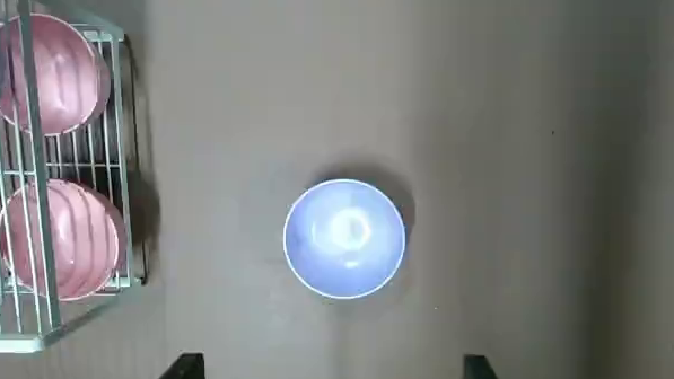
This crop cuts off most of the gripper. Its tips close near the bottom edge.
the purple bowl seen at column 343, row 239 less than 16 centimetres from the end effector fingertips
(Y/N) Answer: N
